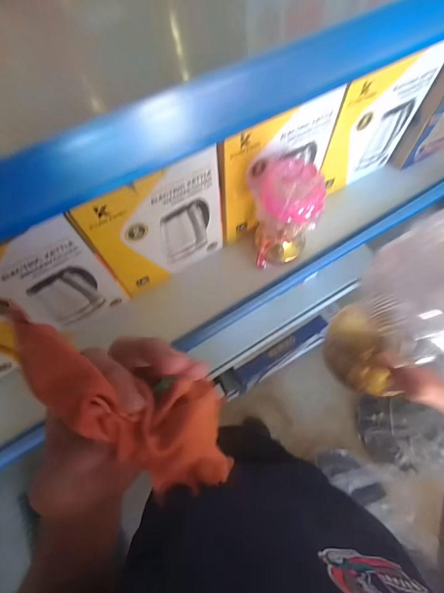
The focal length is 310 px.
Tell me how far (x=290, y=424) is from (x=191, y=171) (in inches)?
51.32

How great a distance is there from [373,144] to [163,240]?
423 millimetres

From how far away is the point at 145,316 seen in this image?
0.81 metres

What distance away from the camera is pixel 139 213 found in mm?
412

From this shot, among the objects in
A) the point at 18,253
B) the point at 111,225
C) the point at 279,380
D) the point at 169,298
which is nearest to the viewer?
the point at 18,253

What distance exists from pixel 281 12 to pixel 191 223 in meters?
0.27

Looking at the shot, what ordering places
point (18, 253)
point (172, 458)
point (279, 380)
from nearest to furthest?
point (172, 458)
point (18, 253)
point (279, 380)

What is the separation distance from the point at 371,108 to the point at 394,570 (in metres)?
0.57

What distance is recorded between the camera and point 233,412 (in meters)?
1.48

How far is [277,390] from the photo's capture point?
57.48 inches

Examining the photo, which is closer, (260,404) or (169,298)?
(169,298)

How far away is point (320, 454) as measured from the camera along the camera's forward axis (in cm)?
133.7

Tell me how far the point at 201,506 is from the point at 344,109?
59.9 centimetres

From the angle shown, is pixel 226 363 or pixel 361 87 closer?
pixel 361 87

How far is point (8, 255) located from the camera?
35.2 centimetres

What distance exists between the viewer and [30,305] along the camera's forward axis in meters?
0.43

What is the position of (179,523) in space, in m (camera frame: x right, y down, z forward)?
(-0.055, 0.298, 0.414)

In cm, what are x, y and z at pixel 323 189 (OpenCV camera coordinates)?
(14.2, -15.0, 44.2)

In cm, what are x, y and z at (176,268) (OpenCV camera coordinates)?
(-8.1, -5.0, 56.0)

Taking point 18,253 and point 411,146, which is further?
point 411,146

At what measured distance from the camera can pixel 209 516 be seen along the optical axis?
0.43m

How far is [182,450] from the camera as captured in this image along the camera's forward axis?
0.18m

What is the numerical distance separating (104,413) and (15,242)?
0.893ft
